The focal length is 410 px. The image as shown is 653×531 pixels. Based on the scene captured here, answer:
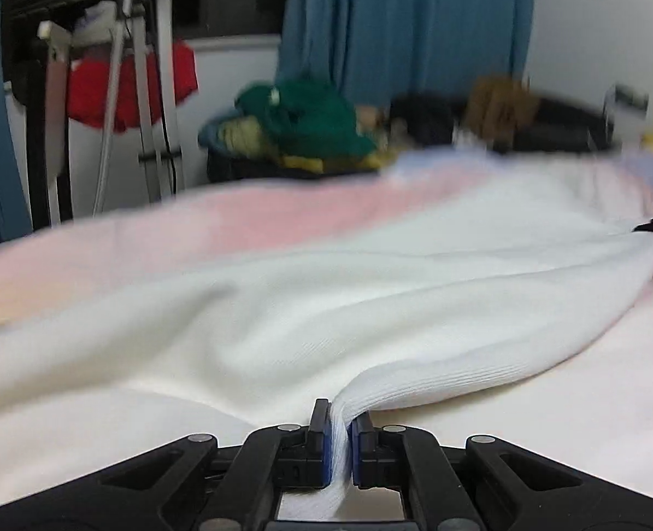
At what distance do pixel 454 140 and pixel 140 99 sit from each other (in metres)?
0.993

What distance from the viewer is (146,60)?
92.7 centimetres

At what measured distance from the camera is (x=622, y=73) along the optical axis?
1.326 meters

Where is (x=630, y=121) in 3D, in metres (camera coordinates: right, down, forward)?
(1.327, -0.691, 1.359)

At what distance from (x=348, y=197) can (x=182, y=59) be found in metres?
0.879

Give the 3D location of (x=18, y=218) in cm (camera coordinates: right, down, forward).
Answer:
(-112.9, -20.9, 118.2)

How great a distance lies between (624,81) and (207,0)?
1.783m

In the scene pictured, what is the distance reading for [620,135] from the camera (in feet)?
4.699

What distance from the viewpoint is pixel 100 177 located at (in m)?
0.843

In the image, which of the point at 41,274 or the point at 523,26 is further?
the point at 523,26

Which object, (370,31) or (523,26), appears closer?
(370,31)

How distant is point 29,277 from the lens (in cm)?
25.9

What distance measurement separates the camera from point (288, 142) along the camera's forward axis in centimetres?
110.7

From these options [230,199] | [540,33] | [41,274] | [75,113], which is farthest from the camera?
[540,33]

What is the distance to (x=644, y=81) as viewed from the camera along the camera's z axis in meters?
1.231

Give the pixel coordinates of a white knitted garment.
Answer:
[337, 292]

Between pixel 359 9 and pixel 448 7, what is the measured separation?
47.2 centimetres

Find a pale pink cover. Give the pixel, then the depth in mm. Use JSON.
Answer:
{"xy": [162, 227], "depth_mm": 338}

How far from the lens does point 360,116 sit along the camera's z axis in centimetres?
148.3
